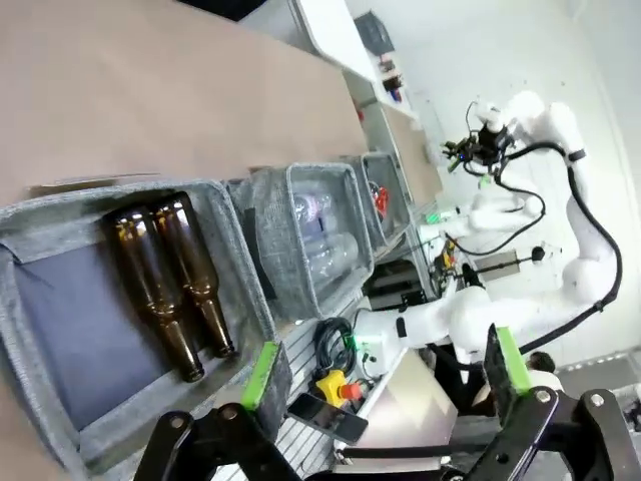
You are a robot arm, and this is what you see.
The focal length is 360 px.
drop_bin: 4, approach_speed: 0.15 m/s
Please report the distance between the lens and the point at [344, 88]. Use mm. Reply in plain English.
1087 millimeters.
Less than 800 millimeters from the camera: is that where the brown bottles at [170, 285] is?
Yes.
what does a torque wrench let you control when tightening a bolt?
how much torque is applied
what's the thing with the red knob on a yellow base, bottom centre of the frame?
looks like an emergency stop button
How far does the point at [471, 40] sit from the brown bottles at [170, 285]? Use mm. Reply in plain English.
Just about 3701 millimeters.
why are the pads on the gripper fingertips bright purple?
They're not purple, they're bright green.
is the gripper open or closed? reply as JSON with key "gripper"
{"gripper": "open"}
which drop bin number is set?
4
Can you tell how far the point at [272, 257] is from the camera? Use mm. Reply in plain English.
Roughly 478 millimeters.
